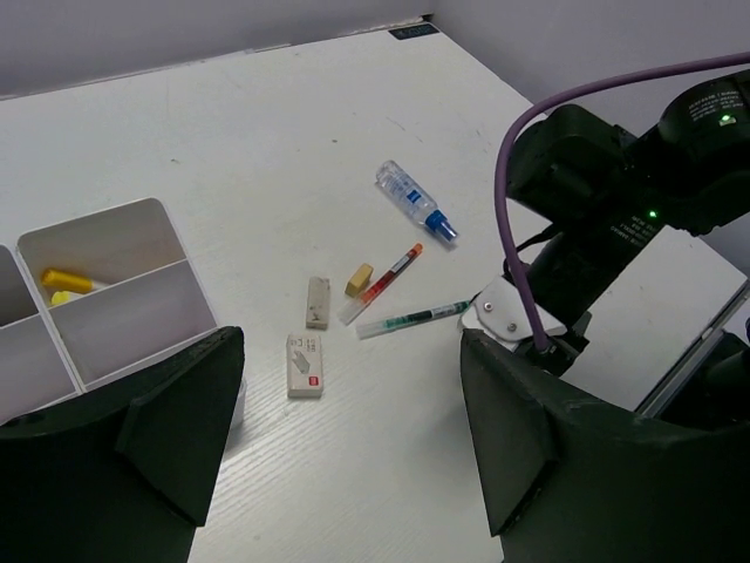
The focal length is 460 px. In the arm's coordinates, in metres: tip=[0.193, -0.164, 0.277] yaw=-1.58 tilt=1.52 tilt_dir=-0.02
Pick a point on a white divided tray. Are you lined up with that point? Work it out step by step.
White divided tray: at (131, 307)
Where the gripper would land if it went straight down: (279, 505)
Error right in the image ≈ -0.130 m
Error up in the image ≈ 0.111 m
Image right, in the arm's axes = (cos(yaw), sin(yaw)) = (cos(-1.58), sin(-1.58)) = (-0.009, -1.000)
Image up, in the arm's axes = (-sin(yaw), cos(yaw)) = (1.000, -0.009)
Move = error right · image right + error up · image up = -0.130 · (-0.009, -1.000) + 0.111 · (1.000, -0.009) = (0.112, 0.129) m
Goal = tip + move = (0.193, -0.164) + (0.112, 0.129) = (0.305, -0.035) m
Distance to move = √(0.112² + 0.129²) = 0.171 m
Lined up (within 0.02 m)? 0.171 ≥ 0.02, so no
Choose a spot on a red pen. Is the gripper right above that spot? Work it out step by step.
Red pen: at (387, 279)
Where the gripper would land if it went straight down: (279, 505)
Error right in the image ≈ 0.087 m
Error up in the image ≈ 0.229 m
Image right, in the arm's axes = (cos(yaw), sin(yaw)) = (cos(-1.58), sin(-1.58)) = (-0.009, -1.000)
Image up, in the arm's axes = (-sin(yaw), cos(yaw)) = (1.000, -0.009)
Move = error right · image right + error up · image up = 0.087 · (-0.009, -1.000) + 0.229 · (1.000, -0.009) = (0.228, -0.089) m
Goal = tip + move = (0.193, -0.164) + (0.228, -0.089) = (0.421, -0.253) m
Distance to move = √(0.228² + (-0.089)²) = 0.245 m
Lined up (within 0.02 m)? 0.245 ≥ 0.02, so no
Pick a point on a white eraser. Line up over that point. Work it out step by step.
White eraser: at (305, 366)
Where the gripper would land if it went straight down: (279, 505)
Error right in the image ≈ 0.008 m
Error up in the image ≈ 0.112 m
Image right, in the arm's axes = (cos(yaw), sin(yaw)) = (cos(-1.58), sin(-1.58)) = (-0.009, -1.000)
Image up, in the arm's axes = (-sin(yaw), cos(yaw)) = (1.000, -0.009)
Move = error right · image right + error up · image up = 0.008 · (-0.009, -1.000) + 0.112 · (1.000, -0.009) = (0.112, -0.009) m
Goal = tip + move = (0.193, -0.164) + (0.112, -0.009) = (0.305, -0.173) m
Distance to move = √(0.112² + (-0.009)²) = 0.112 m
Already lined up (within 0.02 m)? 0.112 ≥ 0.02, so no
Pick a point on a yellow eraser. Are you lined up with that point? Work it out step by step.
Yellow eraser: at (360, 278)
Where the gripper would land if it went straight down: (279, 505)
Error right in the image ≈ 0.054 m
Error up in the image ≈ 0.214 m
Image right, in the arm's axes = (cos(yaw), sin(yaw)) = (cos(-1.58), sin(-1.58)) = (-0.009, -1.000)
Image up, in the arm's axes = (-sin(yaw), cos(yaw)) = (1.000, -0.009)
Move = error right · image right + error up · image up = 0.054 · (-0.009, -1.000) + 0.214 · (1.000, -0.009) = (0.214, -0.056) m
Goal = tip + move = (0.193, -0.164) + (0.214, -0.056) = (0.407, -0.220) m
Distance to move = √(0.214² + (-0.056)²) = 0.221 m
Lined up (within 0.02 m)? 0.221 ≥ 0.02, so no
